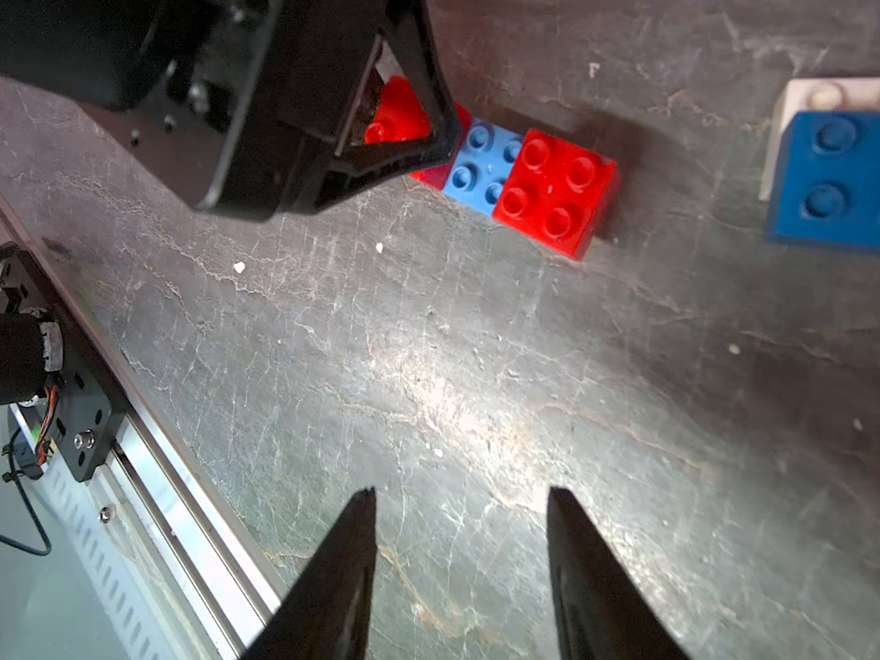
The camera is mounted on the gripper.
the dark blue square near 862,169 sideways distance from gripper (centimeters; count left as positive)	-10.3
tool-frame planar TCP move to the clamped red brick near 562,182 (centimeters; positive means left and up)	-3.5, 4.8
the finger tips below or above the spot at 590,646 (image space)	above
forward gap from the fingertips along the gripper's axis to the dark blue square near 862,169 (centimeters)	4.8
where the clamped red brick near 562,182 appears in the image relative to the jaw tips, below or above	above
